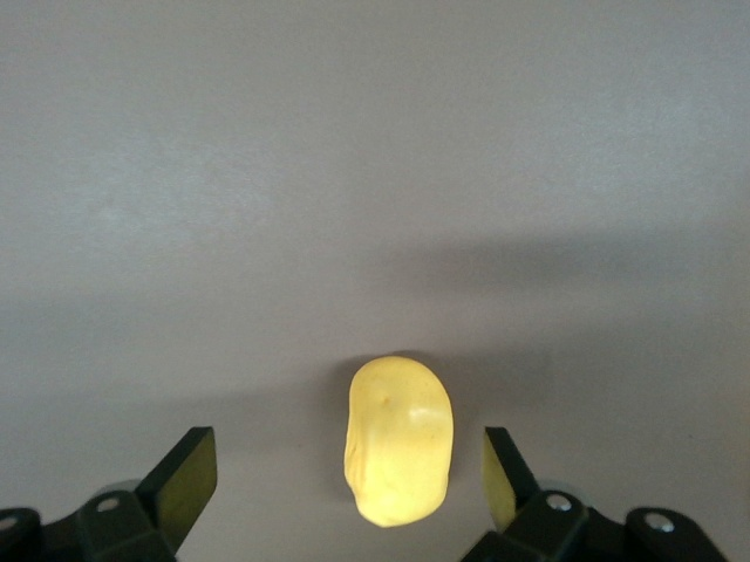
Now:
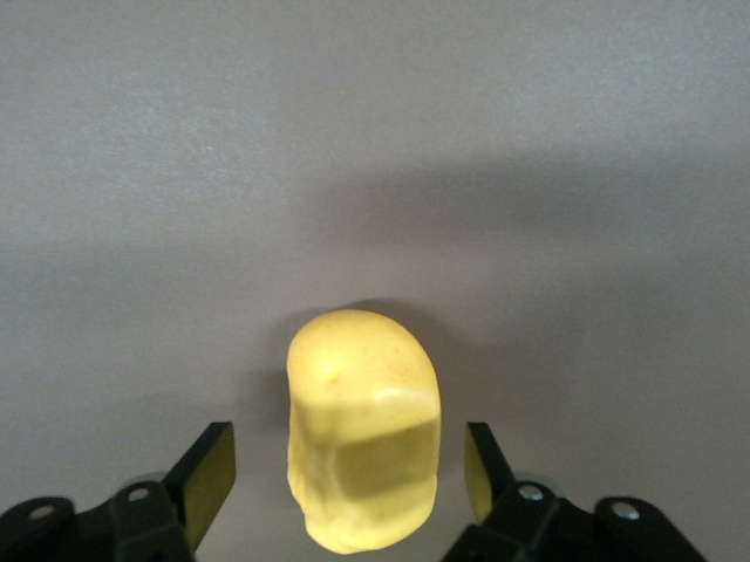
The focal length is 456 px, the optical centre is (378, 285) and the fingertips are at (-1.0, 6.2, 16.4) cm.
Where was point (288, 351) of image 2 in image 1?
[352, 381]
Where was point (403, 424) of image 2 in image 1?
[429, 433]
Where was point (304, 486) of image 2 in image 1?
[358, 475]
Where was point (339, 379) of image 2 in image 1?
[389, 401]
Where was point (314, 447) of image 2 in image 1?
[368, 448]
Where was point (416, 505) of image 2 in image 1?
[435, 490]
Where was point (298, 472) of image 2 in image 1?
[355, 464]
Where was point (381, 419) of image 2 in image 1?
[414, 429]
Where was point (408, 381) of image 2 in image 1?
[433, 404]
